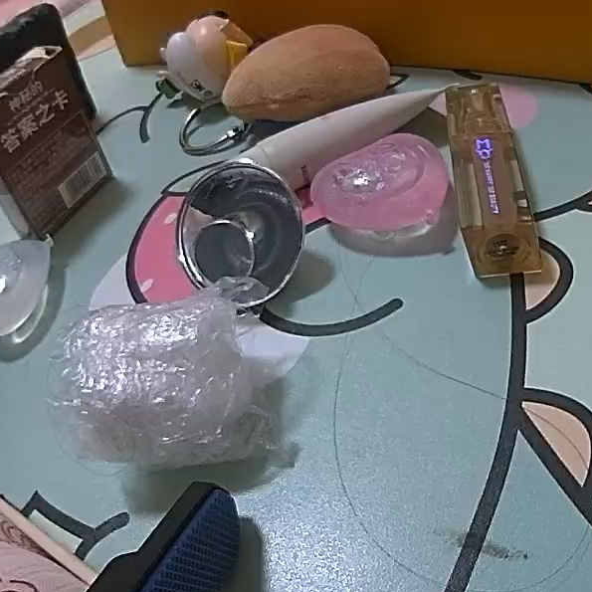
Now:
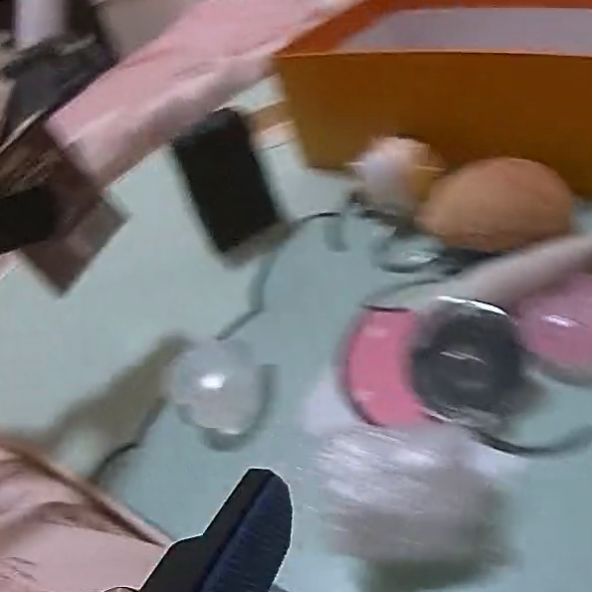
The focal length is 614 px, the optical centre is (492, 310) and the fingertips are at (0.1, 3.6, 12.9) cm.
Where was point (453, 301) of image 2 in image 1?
[228, 164]
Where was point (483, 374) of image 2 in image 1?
[260, 242]
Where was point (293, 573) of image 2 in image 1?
[61, 486]
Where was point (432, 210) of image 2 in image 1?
[229, 82]
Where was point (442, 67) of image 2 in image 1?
out of view
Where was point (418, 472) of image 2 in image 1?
[166, 352]
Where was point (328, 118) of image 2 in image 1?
[142, 9]
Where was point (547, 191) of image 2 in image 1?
[358, 54]
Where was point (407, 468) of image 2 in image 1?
[154, 347]
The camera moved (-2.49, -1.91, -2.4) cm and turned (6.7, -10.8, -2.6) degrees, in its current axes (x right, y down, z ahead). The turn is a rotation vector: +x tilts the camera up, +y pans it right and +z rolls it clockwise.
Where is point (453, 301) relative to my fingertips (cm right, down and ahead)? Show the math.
Match in image 1: (228, 164)
Lens distortion: too large to triangulate
Estimated depth ≈ 18.8 cm
Right of the camera = (x - centre x) * depth / focal length = (453 - 492) * 18.8 / 614 = -1.2 cm
Down from the camera = (y - centre y) * depth / focal length = (301 - 310) * 18.8 / 614 = -0.3 cm
From the fingertips = (right, down, depth) - fingertips = (-1.2, -0.3, 18.8) - (0.1, 3.6, 12.9) = (-1.3, -3.9, 5.9) cm
Is that point where the fingertips would close? no
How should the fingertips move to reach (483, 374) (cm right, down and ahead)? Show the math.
Match in image 1: (260, 242)
Lens distortion: too large to triangulate
Estimated depth ≈ 17.1 cm
Right of the camera = (x - centre x) * depth / focal length = (483 - 492) * 17.1 / 614 = -0.3 cm
Down from the camera = (y - centre y) * depth / focal length = (374 - 310) * 17.1 / 614 = 1.8 cm
From the fingertips = (right, down, depth) - fingertips = (-0.3, 1.8, 17.1) - (0.1, 3.6, 12.9) = (-0.4, -1.8, 4.2) cm
Is that point where the fingertips would close? no
